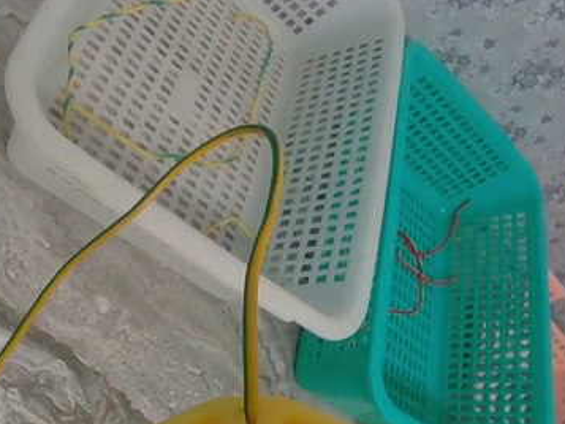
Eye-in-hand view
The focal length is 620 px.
- Does the spot at <483, 421> appear deeper in the image than the spot at <345, 252>?
- yes
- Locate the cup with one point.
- I can't spot any cup.
- how far behind the spot at <26, 355>, depth-wise, is the white basket at <360, 0>? Reply in plain English.
- Along the optical axis, the white basket at <360, 0> is offset behind the spot at <26, 355> by 220 mm.
- Hey, which is nearer the camera, the spot at <165, 215> or the spot at <216, 282>? Reply in plain English.
- The spot at <165, 215> and the spot at <216, 282> differ in depth, and the closer of them is the spot at <165, 215>.
- Point to the teal basket, then give the depth in mm.
- <470, 359>, 628 mm
